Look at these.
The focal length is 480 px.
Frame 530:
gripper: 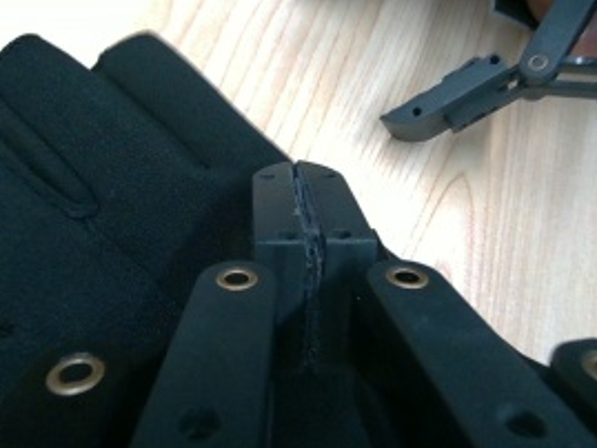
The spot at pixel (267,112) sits 17.1 centimeters from the camera.
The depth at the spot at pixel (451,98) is 15.6 centimeters.
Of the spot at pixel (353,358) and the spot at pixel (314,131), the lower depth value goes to the spot at pixel (353,358).
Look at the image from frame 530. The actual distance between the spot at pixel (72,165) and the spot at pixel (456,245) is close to 12.7 centimeters.
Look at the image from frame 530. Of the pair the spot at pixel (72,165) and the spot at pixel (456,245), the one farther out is the spot at pixel (456,245).
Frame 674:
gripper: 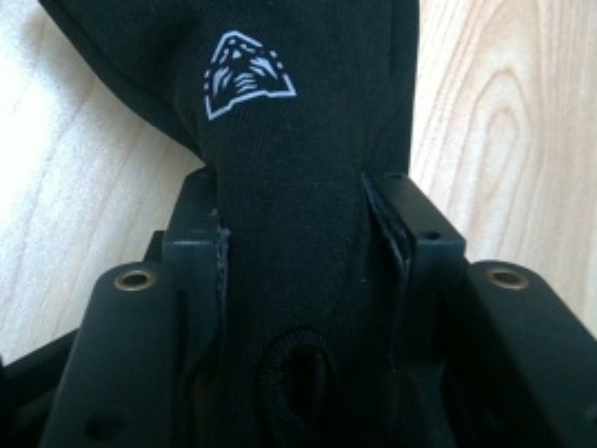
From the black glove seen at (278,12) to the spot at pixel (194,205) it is 4.1 centimeters.
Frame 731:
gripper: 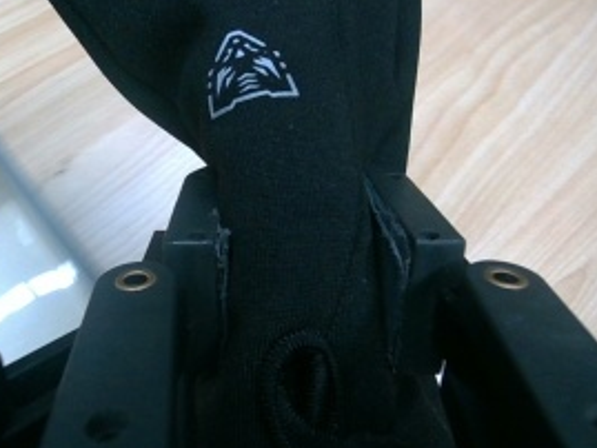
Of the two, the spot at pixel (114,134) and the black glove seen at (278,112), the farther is the spot at pixel (114,134).
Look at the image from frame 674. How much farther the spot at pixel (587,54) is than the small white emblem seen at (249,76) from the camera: 7.9 centimeters.
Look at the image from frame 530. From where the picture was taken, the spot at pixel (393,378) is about 7.0 centimeters away.
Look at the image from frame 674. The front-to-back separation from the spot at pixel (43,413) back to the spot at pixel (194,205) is 2.5 centimeters.
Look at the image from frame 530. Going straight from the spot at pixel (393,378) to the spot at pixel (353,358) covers 2.0 centimeters.
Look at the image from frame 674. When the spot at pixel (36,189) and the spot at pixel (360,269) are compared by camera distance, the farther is the spot at pixel (36,189).
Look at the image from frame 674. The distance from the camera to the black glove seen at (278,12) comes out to 9.3 centimeters.
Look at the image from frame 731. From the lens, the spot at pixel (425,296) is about 8.2 centimeters away.
